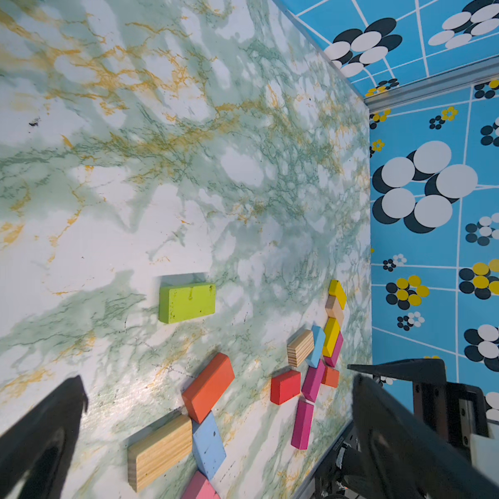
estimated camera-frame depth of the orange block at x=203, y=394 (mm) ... 282
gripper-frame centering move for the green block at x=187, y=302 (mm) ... 23 left, then 86 down
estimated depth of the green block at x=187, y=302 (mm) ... 266
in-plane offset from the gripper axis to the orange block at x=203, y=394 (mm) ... 8 left, then 174 down
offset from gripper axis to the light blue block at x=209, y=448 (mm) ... 3 left, then 226 down
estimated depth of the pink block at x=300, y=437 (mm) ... 428
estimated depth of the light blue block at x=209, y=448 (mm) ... 288
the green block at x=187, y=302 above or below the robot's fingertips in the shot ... above
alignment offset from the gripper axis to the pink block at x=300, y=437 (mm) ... 135 right, then 365 down
